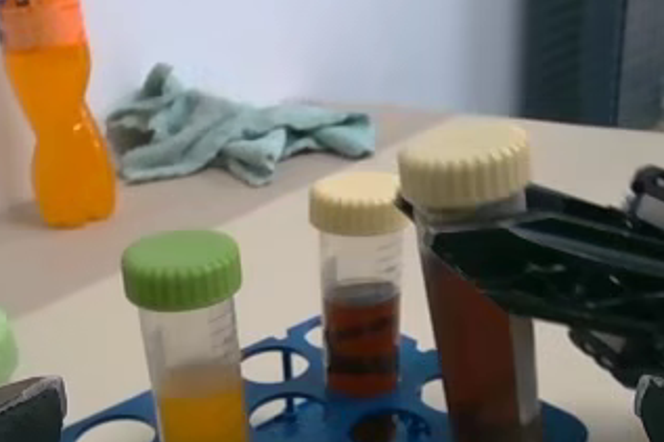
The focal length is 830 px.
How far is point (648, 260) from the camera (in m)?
0.206
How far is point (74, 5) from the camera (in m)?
0.581
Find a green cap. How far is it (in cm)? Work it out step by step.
Location: (187, 269)
Endpoints: (122, 271), (239, 271)
Apparent size = 239 - 122 = 117 px
Actual size ≈ 3.2 cm
Depth = focal length * actual size / apparent size = 830 * 3.2 / 117 = 22.7 cm
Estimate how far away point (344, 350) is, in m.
0.286
